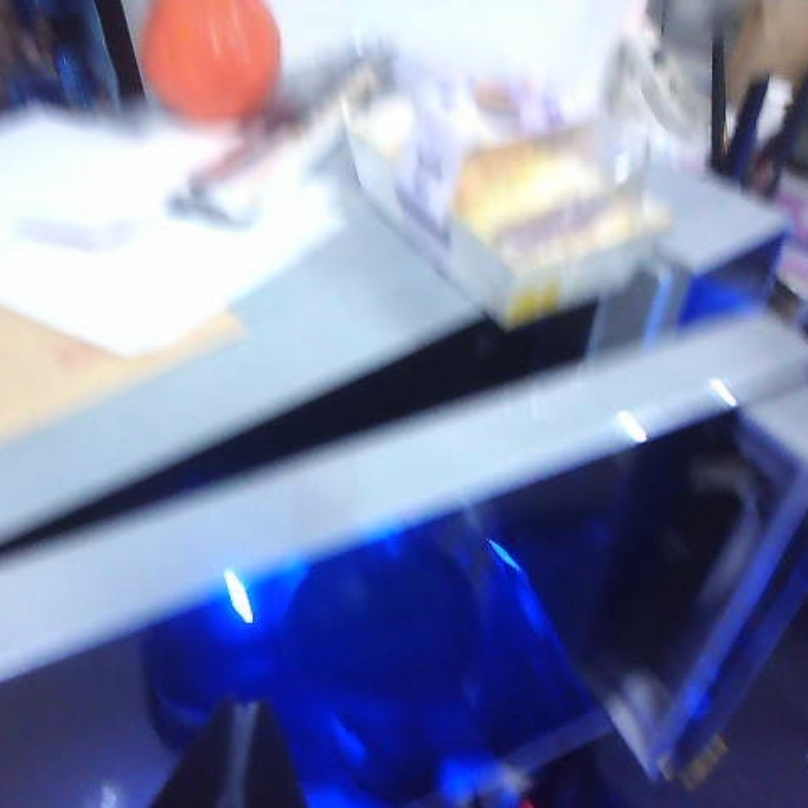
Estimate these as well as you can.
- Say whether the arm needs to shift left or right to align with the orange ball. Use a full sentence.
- Compared with the jaws, the orange ball is off to the left.
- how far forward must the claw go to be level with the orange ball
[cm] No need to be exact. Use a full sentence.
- Along the tool axis, the orange ball sits beyond the tool tip by 37cm.
